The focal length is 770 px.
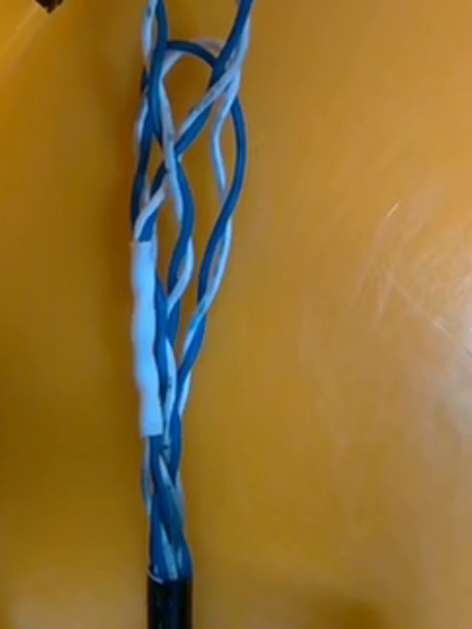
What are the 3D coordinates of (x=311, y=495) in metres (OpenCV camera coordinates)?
(0.010, 0.024, 0.102)

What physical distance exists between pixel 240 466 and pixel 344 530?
1.7cm

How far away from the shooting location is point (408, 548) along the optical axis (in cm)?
10.5

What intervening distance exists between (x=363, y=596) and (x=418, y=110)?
0.064 metres

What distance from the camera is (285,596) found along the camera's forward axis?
0.342ft

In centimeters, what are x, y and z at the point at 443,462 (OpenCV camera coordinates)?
(2.7, 2.0, 10.4)

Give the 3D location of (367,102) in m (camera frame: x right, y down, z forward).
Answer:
(0.016, -0.026, 0.094)

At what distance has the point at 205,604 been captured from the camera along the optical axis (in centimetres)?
10.3

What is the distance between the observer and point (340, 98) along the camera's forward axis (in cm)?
9.3

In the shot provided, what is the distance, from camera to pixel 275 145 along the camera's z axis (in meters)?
0.093

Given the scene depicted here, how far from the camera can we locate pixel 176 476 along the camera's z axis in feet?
0.316

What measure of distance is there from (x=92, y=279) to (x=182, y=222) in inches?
0.51

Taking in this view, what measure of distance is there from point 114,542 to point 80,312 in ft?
0.101

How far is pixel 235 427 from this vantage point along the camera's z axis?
0.324 ft

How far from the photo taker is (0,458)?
95mm

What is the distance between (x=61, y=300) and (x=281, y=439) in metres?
0.033

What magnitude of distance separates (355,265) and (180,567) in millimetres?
44

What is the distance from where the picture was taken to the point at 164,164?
0.292 feet
